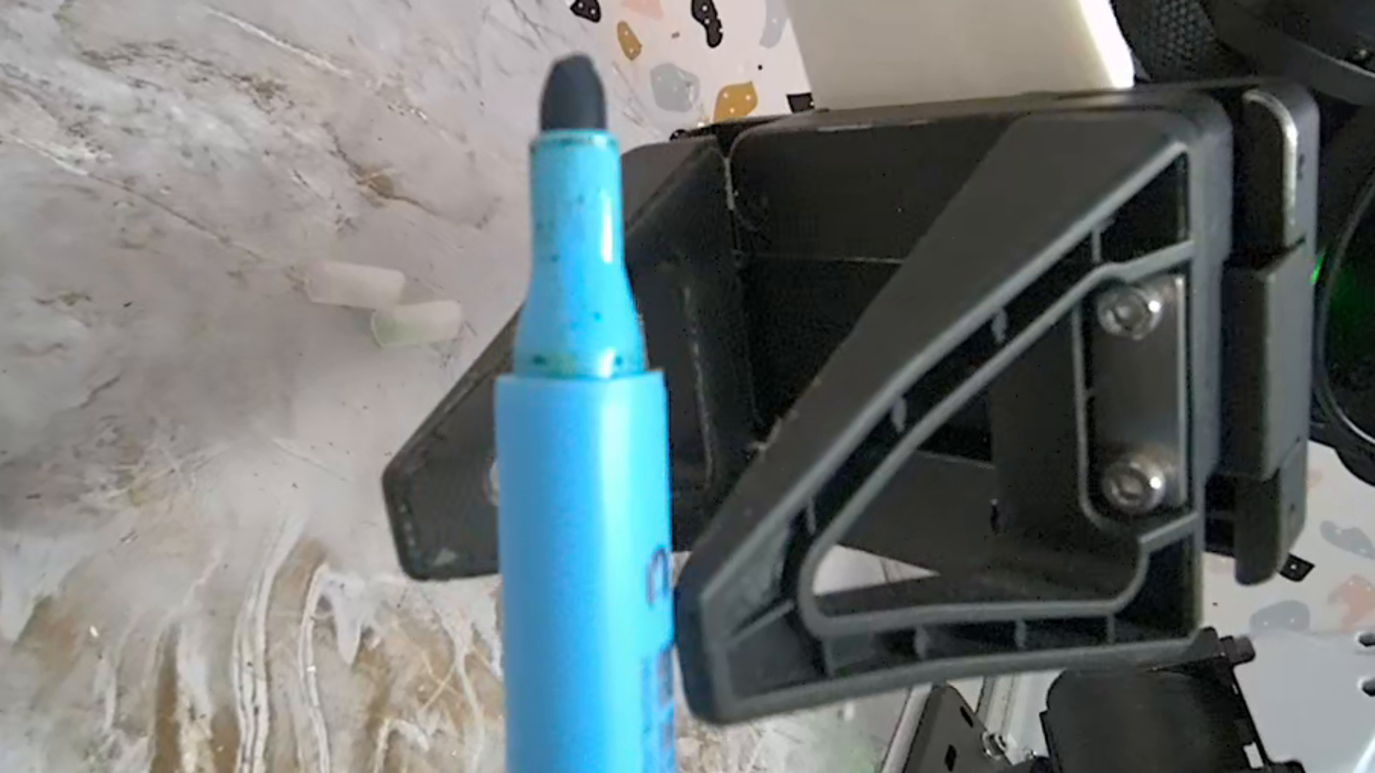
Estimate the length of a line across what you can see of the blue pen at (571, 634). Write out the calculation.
Physical span ≈ 1.4 cm
Edge pixels: (504, 636), (672, 632)
Span in pixels = √((672 - 504)² + (636 - 632)²) = 168 px
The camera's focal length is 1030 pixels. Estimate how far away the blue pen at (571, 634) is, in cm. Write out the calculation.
Distance = focal length × physical span / span in pixels = 1030 × 1.4 / 168 = 8.6 cm
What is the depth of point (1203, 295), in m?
0.13
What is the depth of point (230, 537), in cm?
31.2
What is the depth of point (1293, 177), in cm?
13.0
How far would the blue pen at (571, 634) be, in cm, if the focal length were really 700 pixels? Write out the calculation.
Distance = focal length × physical span / span in pixels = 700 × 1.4 / 168 = 5.8 cm
